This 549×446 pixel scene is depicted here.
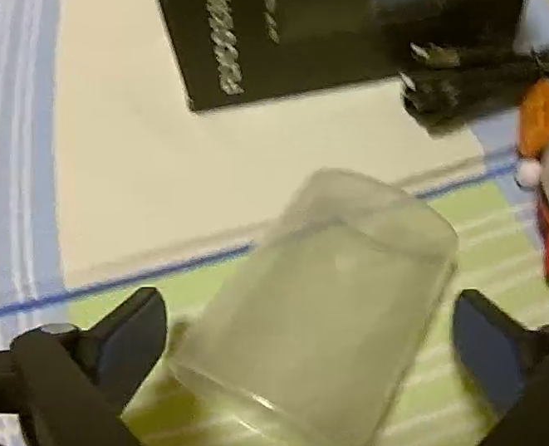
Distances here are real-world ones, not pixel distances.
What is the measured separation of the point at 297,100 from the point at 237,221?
0.053 metres

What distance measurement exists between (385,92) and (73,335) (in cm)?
15.1

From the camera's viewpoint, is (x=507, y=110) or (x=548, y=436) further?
(x=507, y=110)

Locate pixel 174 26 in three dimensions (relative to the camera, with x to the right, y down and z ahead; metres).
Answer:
(-0.031, -0.060, 0.182)

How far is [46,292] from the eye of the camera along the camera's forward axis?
7.43 inches

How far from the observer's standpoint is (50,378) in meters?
0.087

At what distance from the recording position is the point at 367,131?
0.211 m

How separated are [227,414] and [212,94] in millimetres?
107

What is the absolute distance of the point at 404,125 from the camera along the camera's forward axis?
0.211 m

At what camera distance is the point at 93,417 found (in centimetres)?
7.7

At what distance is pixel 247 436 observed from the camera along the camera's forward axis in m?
0.163

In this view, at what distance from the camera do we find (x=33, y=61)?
0.241m

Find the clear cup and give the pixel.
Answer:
(321, 330)

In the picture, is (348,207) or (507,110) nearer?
(348,207)

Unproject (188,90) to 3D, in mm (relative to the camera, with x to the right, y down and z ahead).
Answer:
(-30, -45, 207)

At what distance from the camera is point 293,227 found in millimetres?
157

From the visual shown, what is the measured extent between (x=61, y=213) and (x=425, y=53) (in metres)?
0.134

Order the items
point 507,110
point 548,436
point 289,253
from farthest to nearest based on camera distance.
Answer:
point 507,110 → point 289,253 → point 548,436
